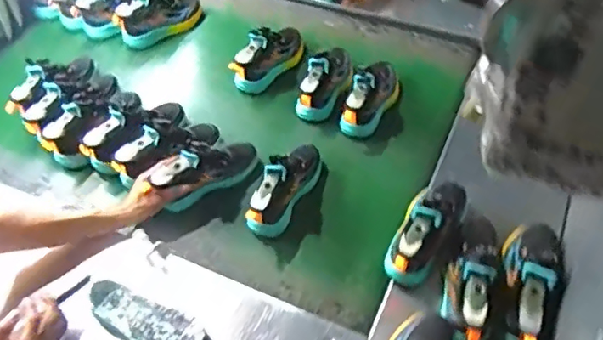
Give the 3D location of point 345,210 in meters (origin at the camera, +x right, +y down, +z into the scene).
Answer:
(0.075, 0.069, 0.932)

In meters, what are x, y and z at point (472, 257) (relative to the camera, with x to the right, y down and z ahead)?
(0.238, 0.122, 0.756)

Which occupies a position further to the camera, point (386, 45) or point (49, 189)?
point (386, 45)

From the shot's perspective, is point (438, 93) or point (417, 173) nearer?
point (417, 173)

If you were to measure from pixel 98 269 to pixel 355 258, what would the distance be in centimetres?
41.6

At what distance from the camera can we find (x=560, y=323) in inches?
27.97

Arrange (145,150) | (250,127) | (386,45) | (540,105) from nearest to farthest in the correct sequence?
(540,105) < (145,150) < (250,127) < (386,45)

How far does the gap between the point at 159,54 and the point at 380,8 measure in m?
0.546

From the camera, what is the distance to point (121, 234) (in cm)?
92.0

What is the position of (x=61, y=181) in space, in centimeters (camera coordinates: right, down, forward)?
(-44.5, 2.1, 100.8)

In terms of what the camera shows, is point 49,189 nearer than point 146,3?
Yes

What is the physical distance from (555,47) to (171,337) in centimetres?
64.5

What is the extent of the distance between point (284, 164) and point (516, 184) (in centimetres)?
38.8

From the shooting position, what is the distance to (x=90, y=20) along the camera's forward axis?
3.808 feet

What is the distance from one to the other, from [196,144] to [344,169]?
0.882 ft

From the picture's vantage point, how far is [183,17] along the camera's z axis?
1.193 metres

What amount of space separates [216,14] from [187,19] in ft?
0.224

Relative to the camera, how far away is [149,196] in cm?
90.1

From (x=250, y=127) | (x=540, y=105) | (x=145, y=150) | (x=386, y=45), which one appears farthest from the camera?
(x=386, y=45)

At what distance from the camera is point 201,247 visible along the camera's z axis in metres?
0.915

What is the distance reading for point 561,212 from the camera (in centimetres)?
90.3

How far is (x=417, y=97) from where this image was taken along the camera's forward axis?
1.112m

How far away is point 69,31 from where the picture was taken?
1.198m
